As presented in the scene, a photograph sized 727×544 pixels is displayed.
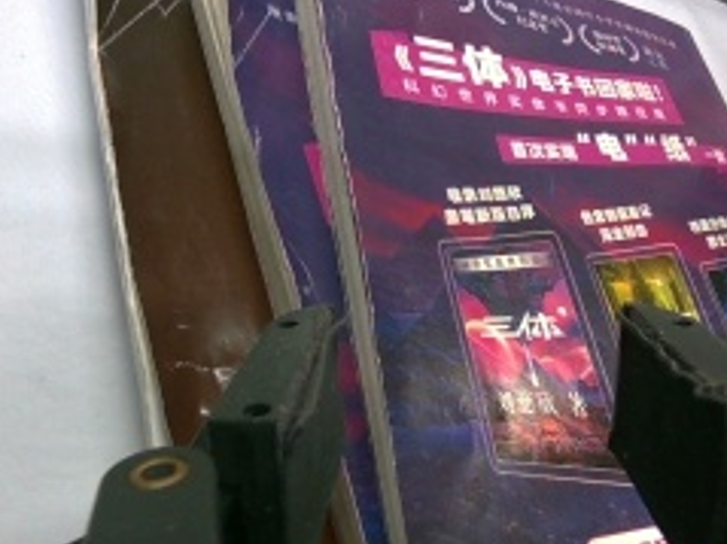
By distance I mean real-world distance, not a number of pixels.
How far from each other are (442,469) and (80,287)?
84 mm

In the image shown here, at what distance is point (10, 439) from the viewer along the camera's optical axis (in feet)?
0.407

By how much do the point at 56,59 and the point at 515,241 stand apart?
0.400 feet

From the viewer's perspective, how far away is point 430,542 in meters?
0.123

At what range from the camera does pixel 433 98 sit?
18.9 centimetres

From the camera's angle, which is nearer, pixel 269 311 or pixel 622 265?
pixel 269 311

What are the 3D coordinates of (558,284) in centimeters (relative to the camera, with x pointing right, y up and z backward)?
(5.2, -0.3, -17.2)

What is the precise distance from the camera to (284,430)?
0.072 m

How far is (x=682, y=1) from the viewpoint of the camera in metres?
0.350

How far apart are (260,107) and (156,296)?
5.6 centimetres

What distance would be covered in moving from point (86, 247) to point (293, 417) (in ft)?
0.299

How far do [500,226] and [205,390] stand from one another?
87 mm

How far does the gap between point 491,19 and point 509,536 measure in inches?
6.53

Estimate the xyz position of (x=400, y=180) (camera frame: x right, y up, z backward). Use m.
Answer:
(0.010, 0.023, -0.168)

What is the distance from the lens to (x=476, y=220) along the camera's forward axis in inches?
6.77

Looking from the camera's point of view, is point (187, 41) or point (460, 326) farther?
point (187, 41)

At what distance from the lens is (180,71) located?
17.4 cm

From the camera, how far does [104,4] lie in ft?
0.572

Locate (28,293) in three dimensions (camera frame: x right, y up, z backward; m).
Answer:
(-0.066, -0.005, -0.139)

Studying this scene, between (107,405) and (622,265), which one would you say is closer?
(107,405)

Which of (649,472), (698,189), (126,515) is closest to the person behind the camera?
(126,515)

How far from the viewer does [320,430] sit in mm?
84

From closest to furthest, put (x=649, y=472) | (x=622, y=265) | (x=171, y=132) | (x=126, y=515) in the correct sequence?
1. (x=126, y=515)
2. (x=649, y=472)
3. (x=171, y=132)
4. (x=622, y=265)
